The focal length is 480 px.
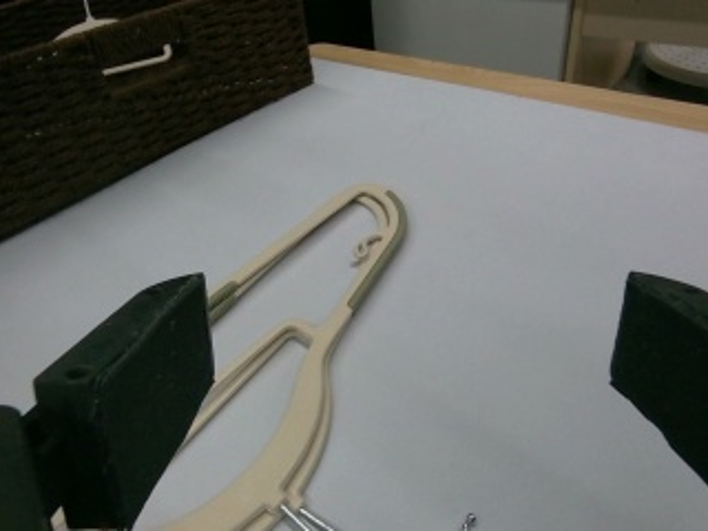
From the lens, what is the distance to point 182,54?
1.489 feet

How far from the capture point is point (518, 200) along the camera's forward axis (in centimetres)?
34.2

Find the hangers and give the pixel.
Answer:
(310, 332)

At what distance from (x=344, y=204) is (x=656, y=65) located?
1.73 metres

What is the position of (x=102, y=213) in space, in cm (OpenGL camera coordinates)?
(-21.3, 4.4, -41.3)

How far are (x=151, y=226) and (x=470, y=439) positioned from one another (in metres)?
0.29

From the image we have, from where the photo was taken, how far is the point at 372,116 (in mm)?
480

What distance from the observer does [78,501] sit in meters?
0.07

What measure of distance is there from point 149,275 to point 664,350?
1.064 feet

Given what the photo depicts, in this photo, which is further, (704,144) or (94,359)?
(704,144)

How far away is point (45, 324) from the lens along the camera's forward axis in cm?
31.8

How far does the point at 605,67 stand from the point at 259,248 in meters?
1.66

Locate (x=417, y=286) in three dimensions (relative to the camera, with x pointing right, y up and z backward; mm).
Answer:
(39, -13, -293)

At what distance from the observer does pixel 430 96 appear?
496mm

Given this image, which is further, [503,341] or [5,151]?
[5,151]

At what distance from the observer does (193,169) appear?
0.45 metres

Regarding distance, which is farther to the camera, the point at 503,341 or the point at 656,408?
the point at 503,341

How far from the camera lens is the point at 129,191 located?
0.43 m
